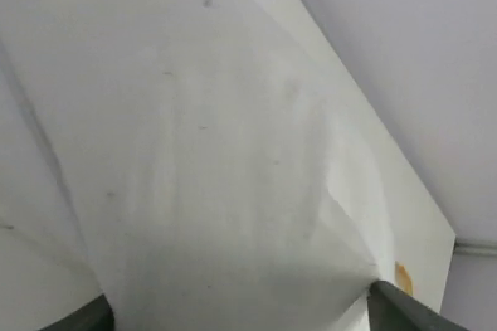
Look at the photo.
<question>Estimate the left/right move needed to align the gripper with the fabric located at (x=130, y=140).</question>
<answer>36 millimetres left</answer>
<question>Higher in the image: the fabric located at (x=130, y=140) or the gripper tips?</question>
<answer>the fabric located at (x=130, y=140)</answer>
